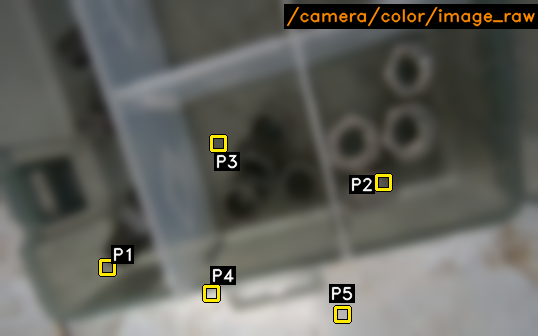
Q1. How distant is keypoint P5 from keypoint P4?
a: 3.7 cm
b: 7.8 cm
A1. b

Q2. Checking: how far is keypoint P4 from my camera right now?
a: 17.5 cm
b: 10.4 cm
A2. a

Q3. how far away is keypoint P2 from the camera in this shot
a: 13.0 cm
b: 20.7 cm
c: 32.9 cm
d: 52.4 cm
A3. a

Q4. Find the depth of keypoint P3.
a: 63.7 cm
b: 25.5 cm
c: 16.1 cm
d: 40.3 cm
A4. c

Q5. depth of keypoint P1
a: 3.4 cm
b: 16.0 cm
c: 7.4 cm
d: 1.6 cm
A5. b

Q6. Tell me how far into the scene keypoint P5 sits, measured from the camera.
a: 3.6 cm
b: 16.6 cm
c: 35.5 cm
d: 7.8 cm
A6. b

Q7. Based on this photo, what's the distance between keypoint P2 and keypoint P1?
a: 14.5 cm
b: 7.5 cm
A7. a

